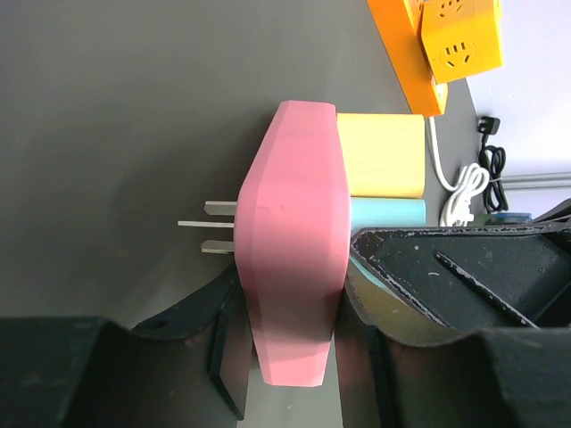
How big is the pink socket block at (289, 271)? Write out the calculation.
Actual size ~ 13.7 cm
Edge pixels: (282, 385), (300, 101)
Apparent size = sqrt((300 - 282)**2 + (385 - 101)**2) = 285 px
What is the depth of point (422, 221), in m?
0.170
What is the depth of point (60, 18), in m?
0.118
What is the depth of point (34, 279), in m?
0.111
